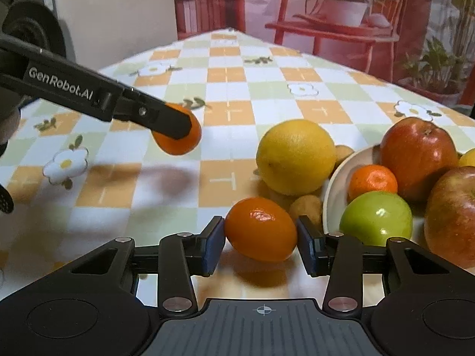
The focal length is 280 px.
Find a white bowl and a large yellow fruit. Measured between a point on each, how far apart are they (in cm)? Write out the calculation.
White bowl: pixel (335, 197), depth ≈ 18.5 cm
Large yellow fruit: pixel (295, 153), depth ≈ 18.2 cm
Offset in the image plane ≈ 4.1 cm
Depth offset = 18.5 − 18.2 = 0.3 cm
Distance = √(offset in the image plane² + depth offset²) = √(4.1² + 0.3²) = 4.1 cm
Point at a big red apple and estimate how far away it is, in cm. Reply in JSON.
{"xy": [417, 150], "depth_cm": 17.6}
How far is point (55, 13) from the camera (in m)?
0.892
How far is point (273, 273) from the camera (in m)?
0.163
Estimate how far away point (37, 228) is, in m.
0.172
